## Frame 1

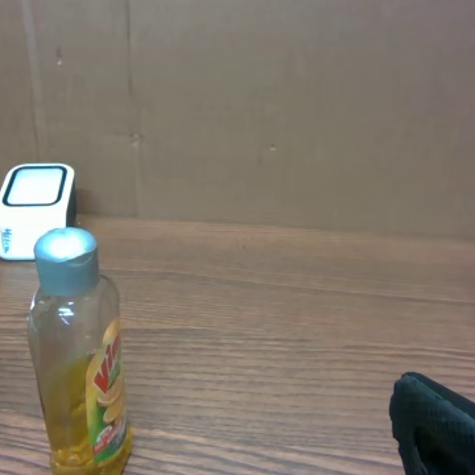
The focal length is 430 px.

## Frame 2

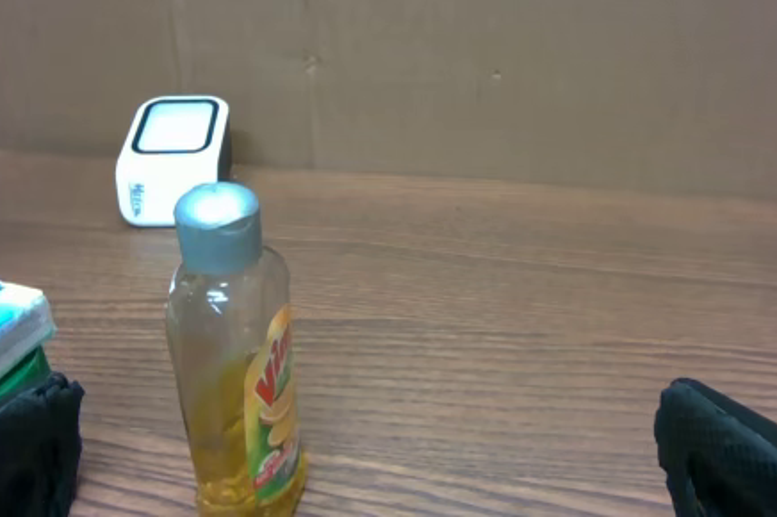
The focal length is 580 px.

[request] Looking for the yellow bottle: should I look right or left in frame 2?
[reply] Left.
